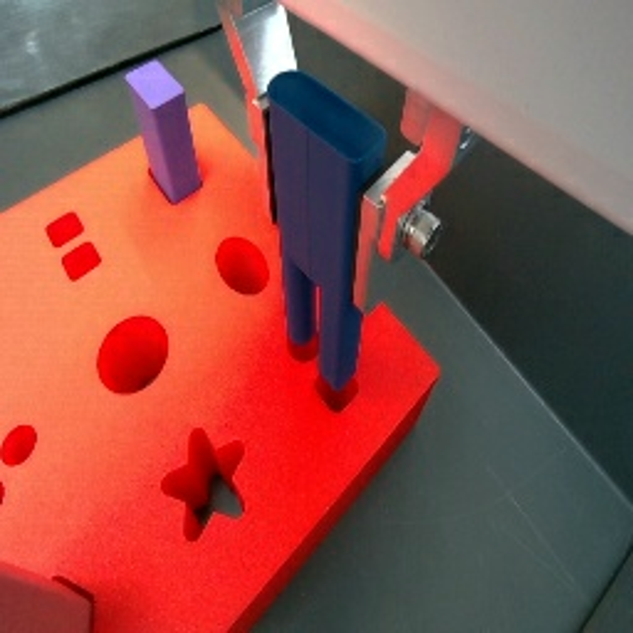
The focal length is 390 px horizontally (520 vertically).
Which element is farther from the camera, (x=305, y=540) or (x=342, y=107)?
(x=305, y=540)

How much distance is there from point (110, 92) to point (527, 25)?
1.358ft

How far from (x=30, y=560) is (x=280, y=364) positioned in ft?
0.398

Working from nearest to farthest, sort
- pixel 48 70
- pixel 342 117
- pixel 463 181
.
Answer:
pixel 342 117 < pixel 463 181 < pixel 48 70

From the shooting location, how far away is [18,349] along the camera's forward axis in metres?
0.197

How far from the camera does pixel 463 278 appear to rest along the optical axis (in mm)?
274

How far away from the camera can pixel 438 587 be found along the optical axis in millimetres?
201

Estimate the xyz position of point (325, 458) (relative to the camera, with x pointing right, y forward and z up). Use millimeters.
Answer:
(7, 178, -49)

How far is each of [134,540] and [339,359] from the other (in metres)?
0.104

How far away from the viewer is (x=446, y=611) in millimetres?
196

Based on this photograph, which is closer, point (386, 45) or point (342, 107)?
point (386, 45)

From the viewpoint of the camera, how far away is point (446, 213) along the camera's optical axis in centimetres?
27.3

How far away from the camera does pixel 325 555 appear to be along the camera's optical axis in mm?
206

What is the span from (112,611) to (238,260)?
0.152 metres

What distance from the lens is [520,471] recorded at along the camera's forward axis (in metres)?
0.229

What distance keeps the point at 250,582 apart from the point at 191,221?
6.25 inches

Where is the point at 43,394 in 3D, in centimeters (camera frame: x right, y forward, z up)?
(-13.0, 18.7, -2.9)

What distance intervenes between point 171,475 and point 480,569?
0.164 metres

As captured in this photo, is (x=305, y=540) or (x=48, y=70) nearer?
(x=305, y=540)

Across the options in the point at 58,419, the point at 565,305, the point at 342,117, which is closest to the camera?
the point at 342,117

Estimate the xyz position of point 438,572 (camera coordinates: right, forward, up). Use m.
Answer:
(0.069, 0.204, -0.102)

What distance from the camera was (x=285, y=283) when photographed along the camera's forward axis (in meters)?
0.173

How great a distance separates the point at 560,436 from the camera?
0.239 meters
